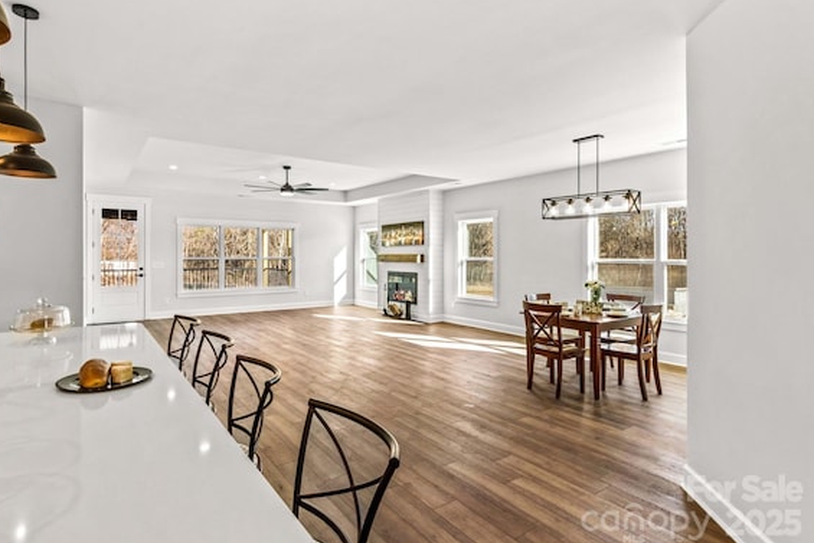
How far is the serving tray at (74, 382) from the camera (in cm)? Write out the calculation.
Endpoints: (55, 386), (153, 374)
Physical size ≈ 39.0 cm
Size in pixels = √((153 − 55)² + (386 − 374)²) = 99 px
Focal length ≈ 440 px
Distance from the camera = focal length × physical size / size in pixels = 440 × 39.0 / 99 = 173.3 cm
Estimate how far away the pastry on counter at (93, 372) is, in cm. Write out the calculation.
Endpoints: (77, 374), (109, 374)
Physical size ≈ 11.9 cm
Size in pixels = 109 − 77 = 32 px
Distance from the camera = focal length × physical size / size in pixels = 440 × 11.9 / 32 = 163.6 cm
